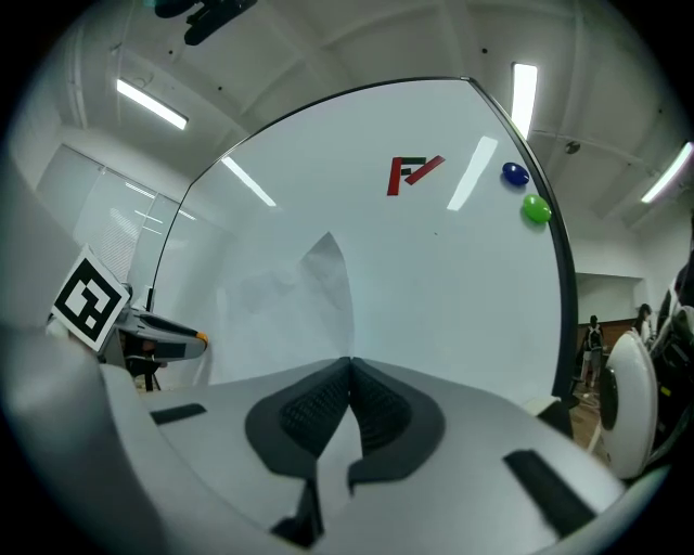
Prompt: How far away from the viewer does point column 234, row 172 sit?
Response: ~33 centimeters

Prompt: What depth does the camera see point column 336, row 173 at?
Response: ~19 centimeters

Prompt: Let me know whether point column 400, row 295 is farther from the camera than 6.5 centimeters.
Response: yes

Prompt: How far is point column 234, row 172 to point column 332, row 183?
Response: ~35 centimeters

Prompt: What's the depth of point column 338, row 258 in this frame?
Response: ~15 centimeters

